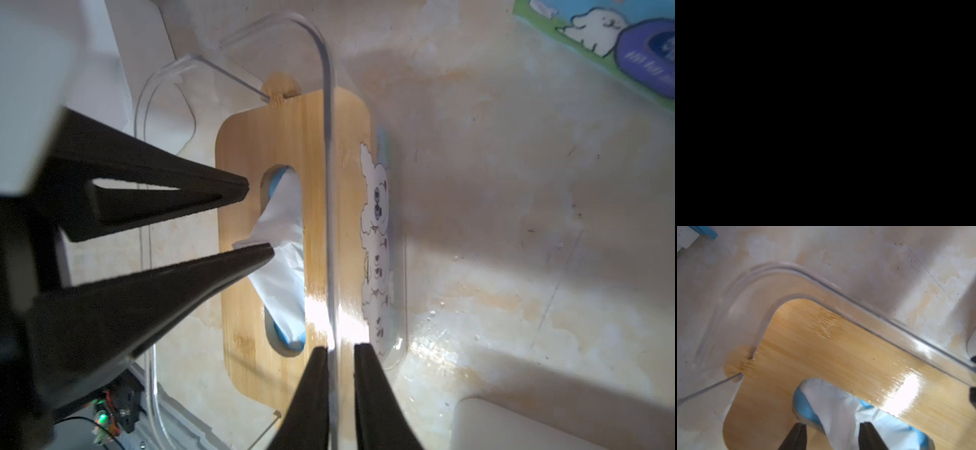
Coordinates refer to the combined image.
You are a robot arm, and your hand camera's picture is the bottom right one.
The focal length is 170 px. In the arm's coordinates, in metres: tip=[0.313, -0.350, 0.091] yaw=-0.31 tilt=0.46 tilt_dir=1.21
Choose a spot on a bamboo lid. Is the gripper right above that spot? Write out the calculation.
Bamboo lid: at (822, 351)
Going straight down, the gripper lands at: (831, 429)
Error right in the image: about -0.005 m
Error up in the image: about 0.042 m
Image right, in the arm's axes = (cos(yaw), sin(yaw)) = (cos(-0.31), sin(-0.31)) = (0.952, -0.305)
Image up, in the arm's axes = (-sin(yaw), cos(yaw)) = (0.305, 0.952)
Move = error right * image right + error up * image up = -0.005 * (0.952, -0.305) + 0.042 * (0.305, 0.952) = (0.008, 0.042) m
New position = tip + move = (0.313, -0.350) + (0.008, 0.042) = (0.321, -0.308) m
Distance to move = sqrt(0.008^2 + 0.042^2) = 0.043 m
Lined up (within 0.02 m)? 0.043 >= 0.02, so no
